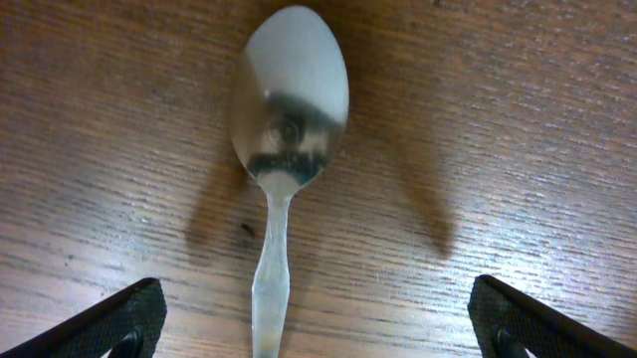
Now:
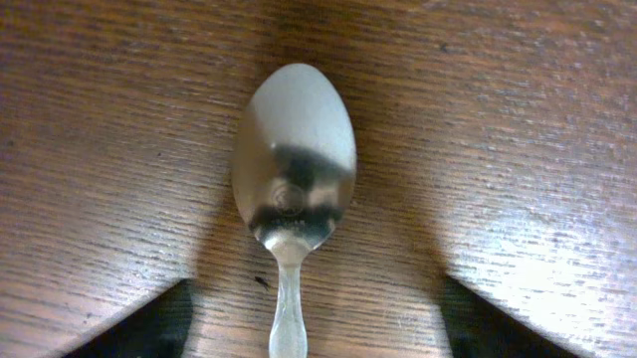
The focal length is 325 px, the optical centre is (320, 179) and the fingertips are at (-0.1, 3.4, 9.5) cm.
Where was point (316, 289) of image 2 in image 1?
[300, 239]
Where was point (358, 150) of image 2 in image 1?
[351, 97]
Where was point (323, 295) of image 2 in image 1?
[307, 245]
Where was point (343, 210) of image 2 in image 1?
[331, 156]
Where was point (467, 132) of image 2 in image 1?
[453, 89]
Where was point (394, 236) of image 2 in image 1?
[379, 188]
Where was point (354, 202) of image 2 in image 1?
[343, 152]
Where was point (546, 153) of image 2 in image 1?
[523, 115]
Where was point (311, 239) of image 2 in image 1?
[300, 177]
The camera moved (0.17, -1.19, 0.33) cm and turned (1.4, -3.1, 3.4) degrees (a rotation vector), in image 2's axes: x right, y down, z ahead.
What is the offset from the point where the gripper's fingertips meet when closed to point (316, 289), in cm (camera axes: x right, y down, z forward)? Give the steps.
Match in image 1: (300, 239)
Lens distortion: small
Corrected for the turn = (300, 239) rotated by (-1.4, 3.1, -3.4) degrees = (321, 248)
Disparity in y = 248 - 289 = -41 px
Pixels from centre = 248 - 179 = 69 px
Depth = (focal length · move down - pixels from centre · move ahead) / disparity = (325 · (-1.19) - 69 · 0.33) / (-41) = (-386.75 - 22.77) / (-41) = -409.52 / (-41) = 10.0 cm
Right of the camera = (x - centre x) · depth / focal length = (316 - 320) · 10.0 / 325 = -0.1 cm
Down from the camera = (y - centre y) · depth / focal length = (289 - 179) · 10.0 / 325 = 3.4 cm
From the fingertips = (right, down, depth) - fingertips = (-0.1, 3.4, 10.0) - (-0.1, 3.4, 9.5) = (0.0, 0.0, 0.5) cm
Is that point where the fingertips would close? yes
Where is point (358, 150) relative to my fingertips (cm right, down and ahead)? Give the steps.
Match in image 1: (351, 97)
Lens distortion: small
Corrected for the turn = (351, 97) rotated by (-1.4, 3.1, -3.4) degrees = (364, 103)
Disparity in y = 103 - 150 = -47 px
Pixels from centre = 103 - 179 = -76 px
Depth = (focal length · move down - pixels from centre · move ahead) / disparity = (325 · (-1.19) - (-76) · 0.33) / (-47) = (-386.75 - (-25.08)) / (-47) = -361.67 / (-47) = 7.7 cm
Right of the camera = (x - centre x) · depth / focal length = (358 - 320) · 7.7 / 325 = 0.9 cm
Down from the camera = (y - centre y) · depth / focal length = (150 - 179) · 7.7 / 325 = -0.7 cm
From the fingertips = (right, down, depth) - fingertips = (0.9, -0.7, 7.7) - (-0.1, 3.4, 9.5) = (1.0, -4.1, -1.8) cm
Is that point where the fingertips would close? no
